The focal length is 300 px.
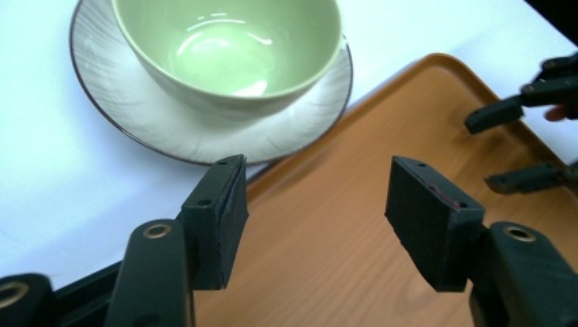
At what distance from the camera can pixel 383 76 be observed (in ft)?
1.050

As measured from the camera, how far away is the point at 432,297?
24.4 centimetres

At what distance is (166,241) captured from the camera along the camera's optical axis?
6.4 cm

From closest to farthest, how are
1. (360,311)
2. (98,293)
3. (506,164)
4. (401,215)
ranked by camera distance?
(98,293), (401,215), (360,311), (506,164)

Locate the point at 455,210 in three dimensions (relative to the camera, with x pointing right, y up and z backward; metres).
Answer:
(0.040, -0.011, -0.070)

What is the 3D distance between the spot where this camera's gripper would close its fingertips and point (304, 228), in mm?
138

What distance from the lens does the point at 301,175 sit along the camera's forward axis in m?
0.260

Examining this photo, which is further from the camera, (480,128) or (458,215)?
(480,128)

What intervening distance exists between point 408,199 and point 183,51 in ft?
0.794

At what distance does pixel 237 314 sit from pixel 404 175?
16.0cm

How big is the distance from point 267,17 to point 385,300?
266 millimetres

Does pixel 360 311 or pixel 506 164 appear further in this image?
pixel 506 164

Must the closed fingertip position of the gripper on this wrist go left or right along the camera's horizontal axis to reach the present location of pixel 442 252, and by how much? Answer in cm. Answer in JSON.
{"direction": "right", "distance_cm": 2.9}

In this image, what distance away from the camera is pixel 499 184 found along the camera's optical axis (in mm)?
266

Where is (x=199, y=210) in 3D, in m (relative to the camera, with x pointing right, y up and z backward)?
(-0.021, -0.011, -0.070)

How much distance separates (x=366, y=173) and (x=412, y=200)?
19.1 centimetres

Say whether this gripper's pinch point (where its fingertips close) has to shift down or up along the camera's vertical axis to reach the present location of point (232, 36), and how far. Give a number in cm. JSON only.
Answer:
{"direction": "up", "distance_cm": 12.8}

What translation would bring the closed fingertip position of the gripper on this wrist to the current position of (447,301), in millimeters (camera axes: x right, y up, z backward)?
(123, -108, -131)

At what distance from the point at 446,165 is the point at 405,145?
0.154 ft

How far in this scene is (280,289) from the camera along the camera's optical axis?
21.8cm

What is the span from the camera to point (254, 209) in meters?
0.236

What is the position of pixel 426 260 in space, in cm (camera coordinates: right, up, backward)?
(3.8, -2.7, -8.2)

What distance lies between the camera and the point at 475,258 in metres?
0.072

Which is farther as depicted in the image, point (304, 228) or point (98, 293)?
point (304, 228)

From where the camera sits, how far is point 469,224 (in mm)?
71

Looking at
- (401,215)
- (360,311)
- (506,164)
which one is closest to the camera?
(401,215)
